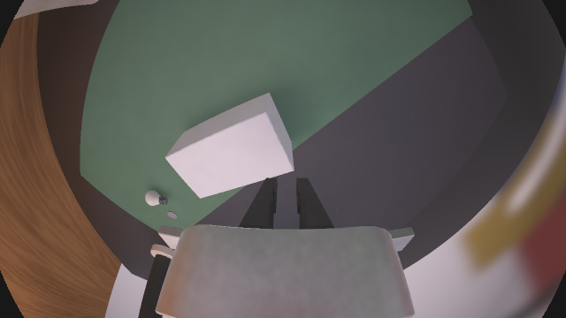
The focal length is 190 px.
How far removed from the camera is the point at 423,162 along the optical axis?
229mm

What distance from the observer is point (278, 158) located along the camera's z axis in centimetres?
15.5

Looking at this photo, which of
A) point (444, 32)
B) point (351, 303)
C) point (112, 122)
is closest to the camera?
point (351, 303)

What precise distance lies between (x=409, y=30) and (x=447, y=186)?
2.351 meters

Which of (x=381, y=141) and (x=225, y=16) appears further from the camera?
(x=381, y=141)

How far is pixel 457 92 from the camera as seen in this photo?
15.9cm

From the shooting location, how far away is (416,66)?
14.9 cm

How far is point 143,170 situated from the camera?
8.91 inches

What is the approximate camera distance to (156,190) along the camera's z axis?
0.251 metres

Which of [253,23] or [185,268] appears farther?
[253,23]

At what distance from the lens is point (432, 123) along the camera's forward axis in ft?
0.619

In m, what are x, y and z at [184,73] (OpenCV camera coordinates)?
(-0.095, -0.083, 0.153)

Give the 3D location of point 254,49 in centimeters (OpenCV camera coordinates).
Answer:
(-2.5, -9.5, 14.5)

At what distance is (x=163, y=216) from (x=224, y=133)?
27.0 cm

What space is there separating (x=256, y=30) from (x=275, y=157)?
0.112m

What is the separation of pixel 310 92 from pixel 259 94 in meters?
0.049

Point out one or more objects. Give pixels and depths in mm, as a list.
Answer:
- coin (172, 215): 286 mm
- bulb (155, 198): 237 mm
- box (233, 148): 149 mm

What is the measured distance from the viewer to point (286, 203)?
0.879 ft
